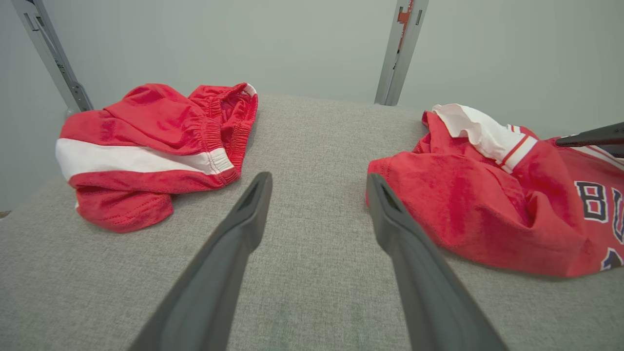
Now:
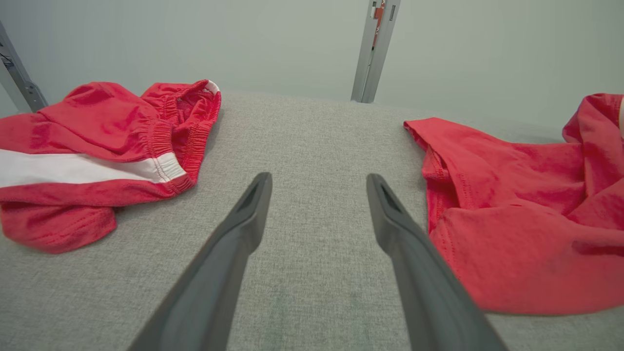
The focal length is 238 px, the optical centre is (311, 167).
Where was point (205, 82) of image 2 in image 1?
[244, 85]
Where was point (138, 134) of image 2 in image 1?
[193, 131]
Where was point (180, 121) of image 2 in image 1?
[224, 120]
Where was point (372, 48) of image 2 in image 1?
[397, 52]
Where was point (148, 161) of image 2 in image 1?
[202, 154]
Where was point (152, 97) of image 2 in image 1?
[198, 98]
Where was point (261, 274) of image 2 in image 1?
[302, 258]
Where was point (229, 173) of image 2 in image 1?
[268, 168]
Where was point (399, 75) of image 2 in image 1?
[425, 78]
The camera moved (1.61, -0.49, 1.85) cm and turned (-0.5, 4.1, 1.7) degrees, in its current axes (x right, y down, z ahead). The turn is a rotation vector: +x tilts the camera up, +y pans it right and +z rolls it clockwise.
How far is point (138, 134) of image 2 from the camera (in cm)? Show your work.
Match in image 1: (193, 131)
Lens distortion: small
Without the rotation = (193, 131) rotated by (0.5, -4.1, -1.7) degrees = (170, 131)
Parallax in x = 170 − 138 = 32 px
Pixels from centre = 170 − 311 = -141 px
Depth = (focal length × move right − pixels from centre × move ahead) ÷ parallax = (238 × 1.61 − (-141) × 1.85) ÷ 32 = (383.18 − (-260.85)) ÷ 32 = 644.03 ÷ 32 = 20.1 cm
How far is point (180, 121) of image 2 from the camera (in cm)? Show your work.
Match in image 1: (224, 120)
Lens distortion: small
Without the rotation = (224, 120) rotated by (0.5, -4.1, -1.7) degrees = (203, 119)
Parallax in x = 203 − 180 = 23 px
Pixels from centre = 203 − 311 = -108 px
Depth = (focal length × move right − pixels from centre × move ahead) ÷ parallax = (238 × 1.61 − (-108) × 1.85) ÷ 23 = (383.18 − (-199.8)) ÷ 23 = 582.98 ÷ 23 = 25.3 cm
